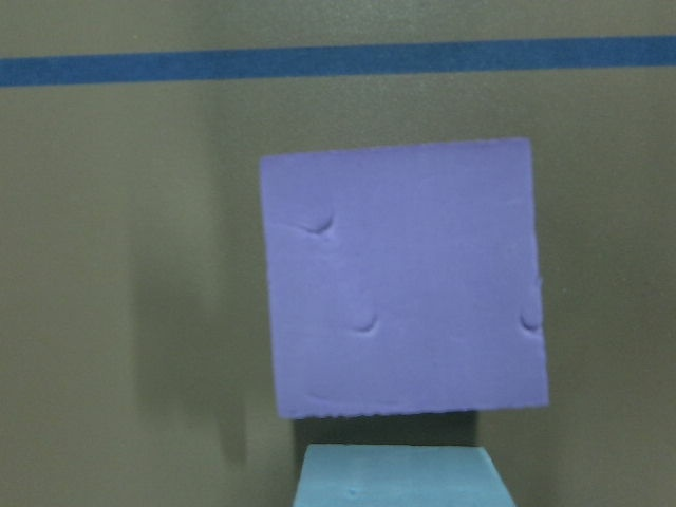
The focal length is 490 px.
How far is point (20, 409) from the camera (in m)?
0.179
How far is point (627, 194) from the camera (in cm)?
16.7
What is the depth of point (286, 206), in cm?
11.1
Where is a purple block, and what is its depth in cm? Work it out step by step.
Pixel: (405, 279)
Edge pixels: (269, 289), (538, 271)
Apparent span = sqrt((538 - 269)**2 + (289 - 271)**2) = 270 px
Actual span ~ 6.1 cm
Depth = focal length * actual span / apparent span = 490 * 6.1 / 270 = 11.1 cm
